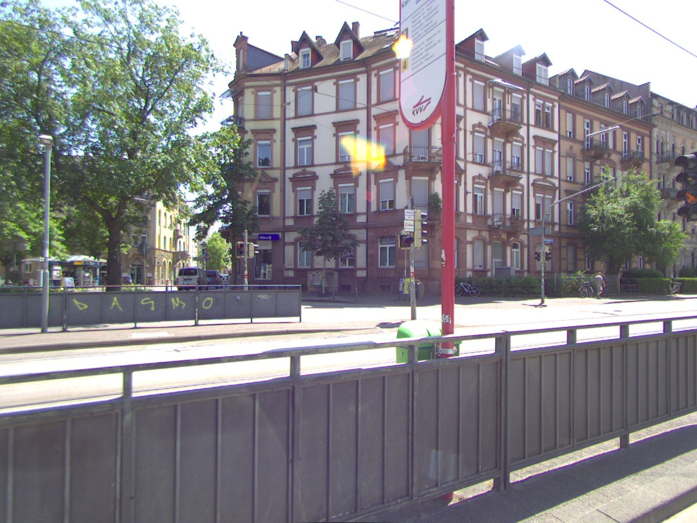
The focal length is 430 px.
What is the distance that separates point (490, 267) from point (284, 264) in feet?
50.5

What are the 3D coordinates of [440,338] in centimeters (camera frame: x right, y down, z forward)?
(203, 163, 941)

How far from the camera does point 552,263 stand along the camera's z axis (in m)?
34.9

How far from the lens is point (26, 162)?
51.1 ft

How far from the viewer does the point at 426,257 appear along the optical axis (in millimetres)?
28272

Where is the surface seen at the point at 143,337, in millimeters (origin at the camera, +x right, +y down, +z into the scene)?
(-4176, 1504, 8740)

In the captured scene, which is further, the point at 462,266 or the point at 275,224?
the point at 275,224

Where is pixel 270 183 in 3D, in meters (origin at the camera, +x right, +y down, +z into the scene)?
(-5.87, -5.64, 32.31)

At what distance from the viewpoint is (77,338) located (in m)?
8.21

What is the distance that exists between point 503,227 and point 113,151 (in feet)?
84.3

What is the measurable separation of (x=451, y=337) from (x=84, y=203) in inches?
676

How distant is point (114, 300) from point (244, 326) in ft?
10.4

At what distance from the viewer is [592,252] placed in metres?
32.3

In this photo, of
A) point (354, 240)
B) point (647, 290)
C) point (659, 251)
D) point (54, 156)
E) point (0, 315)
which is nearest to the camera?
point (0, 315)

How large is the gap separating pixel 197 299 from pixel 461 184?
75.7ft

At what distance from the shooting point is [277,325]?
10.4m

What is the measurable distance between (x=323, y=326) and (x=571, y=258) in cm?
3255

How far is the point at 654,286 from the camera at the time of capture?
33519 millimetres

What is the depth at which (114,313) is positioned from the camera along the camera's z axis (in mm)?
10114

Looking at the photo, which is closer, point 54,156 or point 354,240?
point 54,156

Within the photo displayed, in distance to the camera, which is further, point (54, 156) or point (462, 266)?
point (462, 266)

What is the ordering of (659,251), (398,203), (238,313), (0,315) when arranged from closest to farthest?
(0,315)
(238,313)
(398,203)
(659,251)

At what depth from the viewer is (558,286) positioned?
28537mm
